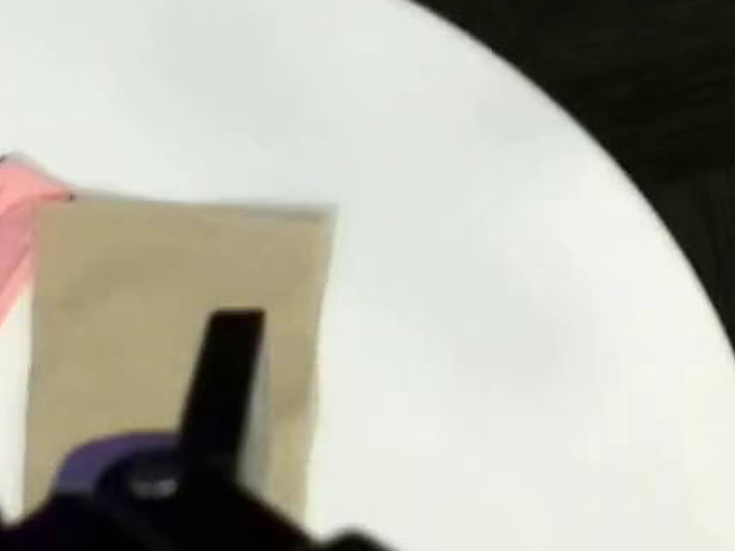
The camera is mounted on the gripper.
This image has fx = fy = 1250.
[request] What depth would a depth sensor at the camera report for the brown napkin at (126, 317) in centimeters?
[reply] approximately 46.8 cm
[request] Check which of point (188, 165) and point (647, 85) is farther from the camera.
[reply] point (647, 85)
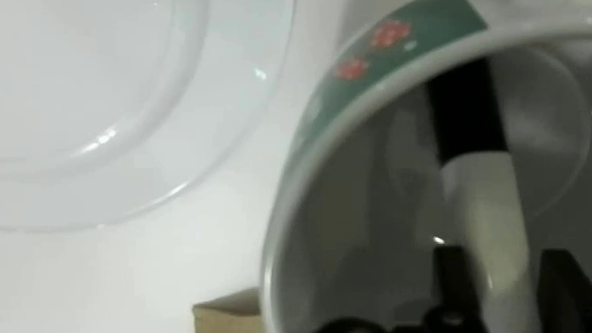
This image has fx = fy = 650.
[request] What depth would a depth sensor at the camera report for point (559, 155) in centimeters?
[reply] approximately 20.4 cm
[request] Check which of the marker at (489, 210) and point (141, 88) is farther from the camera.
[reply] point (141, 88)
